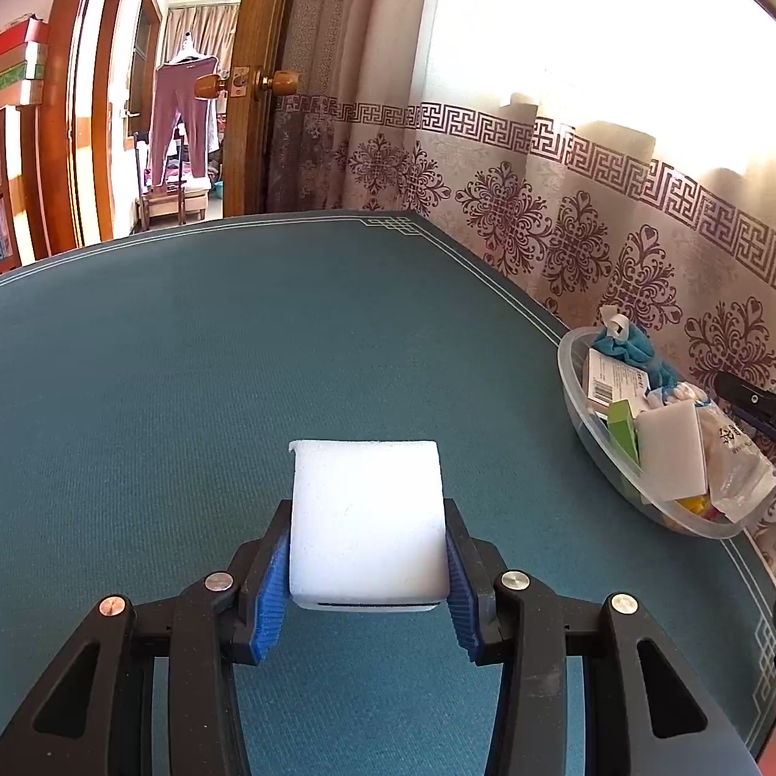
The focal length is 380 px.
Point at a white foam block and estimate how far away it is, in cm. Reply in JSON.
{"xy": [369, 515], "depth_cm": 10.2}
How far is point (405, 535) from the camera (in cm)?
10.0
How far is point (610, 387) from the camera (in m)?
0.250
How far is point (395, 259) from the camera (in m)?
0.396
